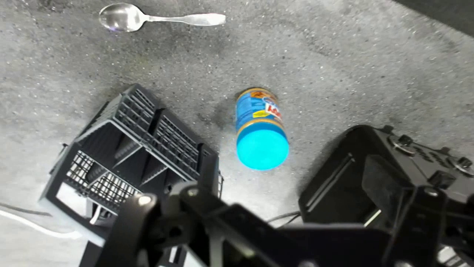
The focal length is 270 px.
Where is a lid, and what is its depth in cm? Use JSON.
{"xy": [262, 142], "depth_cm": 36.2}
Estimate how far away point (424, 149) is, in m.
0.516
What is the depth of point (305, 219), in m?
0.568
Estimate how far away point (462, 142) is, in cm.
53.5
